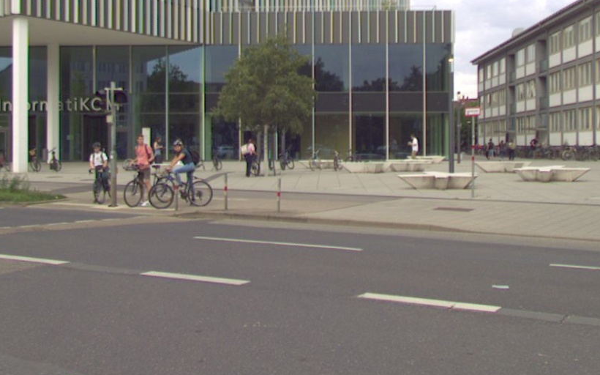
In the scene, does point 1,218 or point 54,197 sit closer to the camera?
point 1,218

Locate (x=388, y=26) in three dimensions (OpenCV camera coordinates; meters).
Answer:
(5.99, -10.66, 48.90)

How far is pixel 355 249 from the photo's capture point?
429 inches

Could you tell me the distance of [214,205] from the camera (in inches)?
748

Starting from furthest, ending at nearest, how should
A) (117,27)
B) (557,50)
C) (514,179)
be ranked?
(557,50), (117,27), (514,179)

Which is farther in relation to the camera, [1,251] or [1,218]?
[1,218]

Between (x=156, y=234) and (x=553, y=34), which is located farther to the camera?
(x=553, y=34)

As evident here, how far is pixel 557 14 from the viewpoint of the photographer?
186ft

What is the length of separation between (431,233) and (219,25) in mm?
38175

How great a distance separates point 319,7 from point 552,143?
22280mm

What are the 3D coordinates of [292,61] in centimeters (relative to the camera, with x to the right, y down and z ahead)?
(-32, -516, 3038)

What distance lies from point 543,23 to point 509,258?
2165 inches

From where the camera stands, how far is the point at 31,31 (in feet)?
140

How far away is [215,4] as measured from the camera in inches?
1971

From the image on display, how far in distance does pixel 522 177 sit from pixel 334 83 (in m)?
26.1

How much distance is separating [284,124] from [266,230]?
1712cm

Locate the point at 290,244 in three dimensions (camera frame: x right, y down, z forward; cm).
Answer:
(-14, 86, 1149)

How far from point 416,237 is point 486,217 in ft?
10.4

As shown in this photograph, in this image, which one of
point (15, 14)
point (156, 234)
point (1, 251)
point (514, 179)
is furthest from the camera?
point (15, 14)

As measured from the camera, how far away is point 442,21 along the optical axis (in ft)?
160

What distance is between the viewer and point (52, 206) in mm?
20586

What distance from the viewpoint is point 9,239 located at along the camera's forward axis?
12303 mm

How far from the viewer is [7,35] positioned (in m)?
44.0
